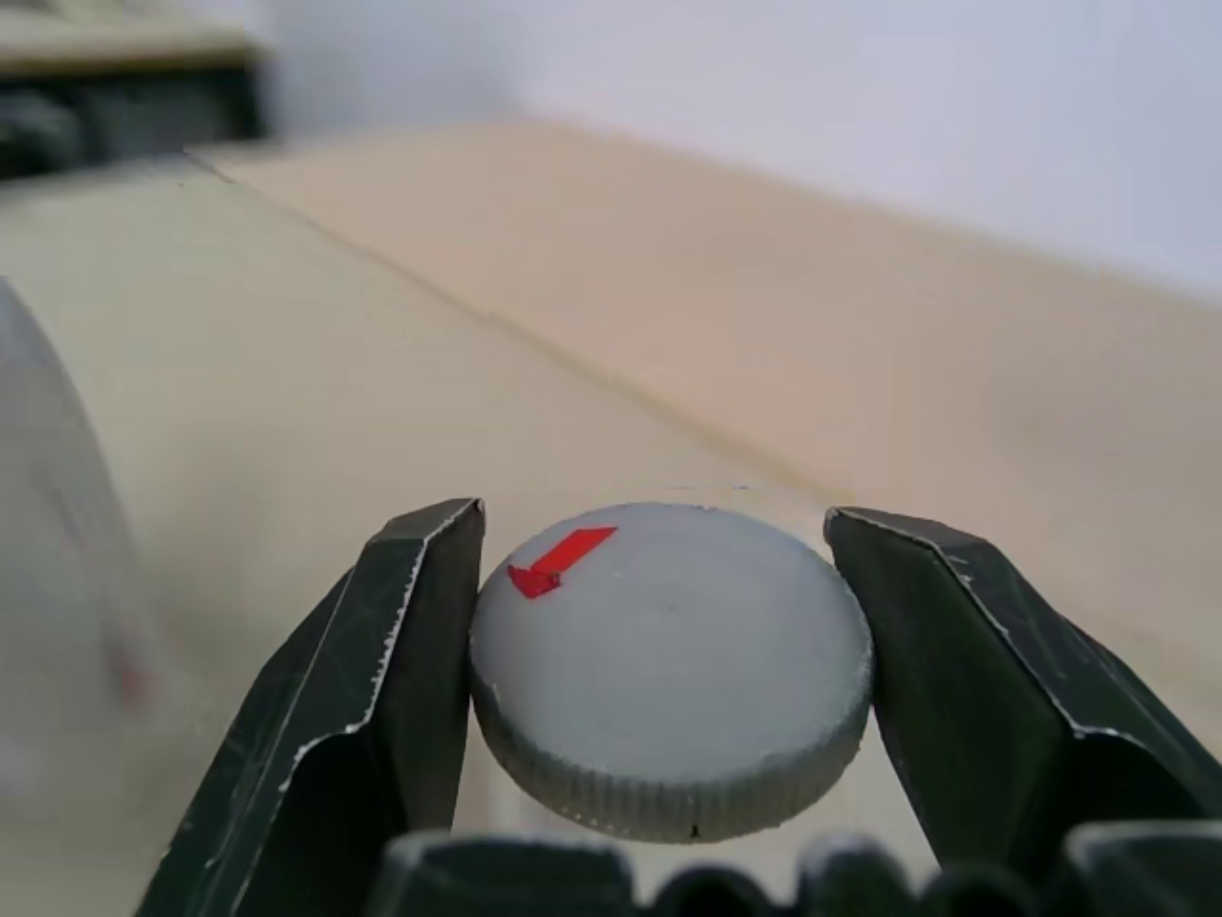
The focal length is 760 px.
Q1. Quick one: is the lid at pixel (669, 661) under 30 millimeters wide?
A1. No

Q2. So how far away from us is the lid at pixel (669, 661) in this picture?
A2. 0.080 meters

